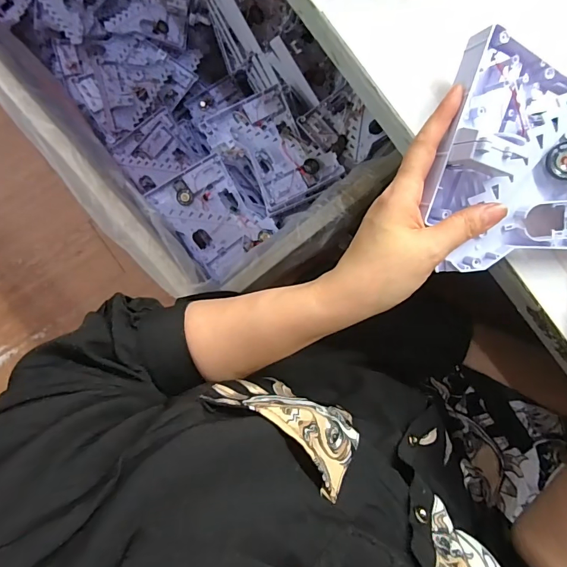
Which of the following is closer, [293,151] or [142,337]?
[142,337]

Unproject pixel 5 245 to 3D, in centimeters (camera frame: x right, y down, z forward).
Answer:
(-63.9, -9.4, 96.7)

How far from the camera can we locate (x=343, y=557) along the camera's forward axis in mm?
158

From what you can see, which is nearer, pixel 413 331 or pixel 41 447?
pixel 41 447

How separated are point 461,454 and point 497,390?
11.3 centimetres

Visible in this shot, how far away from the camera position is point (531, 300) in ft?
0.96

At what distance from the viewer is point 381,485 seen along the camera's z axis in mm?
279

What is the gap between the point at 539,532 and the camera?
0.32m

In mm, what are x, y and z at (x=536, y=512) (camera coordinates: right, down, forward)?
(206, 183, 327)

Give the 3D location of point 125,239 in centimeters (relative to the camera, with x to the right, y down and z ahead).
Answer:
(-22.5, -6.7, 59.1)

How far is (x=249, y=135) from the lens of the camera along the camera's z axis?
0.63 meters

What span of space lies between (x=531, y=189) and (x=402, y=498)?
0.23 meters

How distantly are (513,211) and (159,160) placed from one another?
0.69 metres

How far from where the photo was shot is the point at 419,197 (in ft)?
0.85

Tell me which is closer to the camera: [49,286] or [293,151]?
[293,151]

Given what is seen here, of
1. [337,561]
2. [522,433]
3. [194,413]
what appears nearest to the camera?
[337,561]

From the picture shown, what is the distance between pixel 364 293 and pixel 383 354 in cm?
27.2

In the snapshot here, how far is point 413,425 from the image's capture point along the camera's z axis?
1.196 feet

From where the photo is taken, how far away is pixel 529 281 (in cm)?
29.0

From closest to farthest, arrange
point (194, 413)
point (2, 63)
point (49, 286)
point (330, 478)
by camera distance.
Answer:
point (194, 413) → point (330, 478) → point (2, 63) → point (49, 286)

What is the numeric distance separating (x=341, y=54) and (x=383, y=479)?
0.31 m

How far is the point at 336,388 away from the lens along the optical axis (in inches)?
14.67

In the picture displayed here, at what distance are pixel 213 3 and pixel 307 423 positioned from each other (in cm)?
76.2
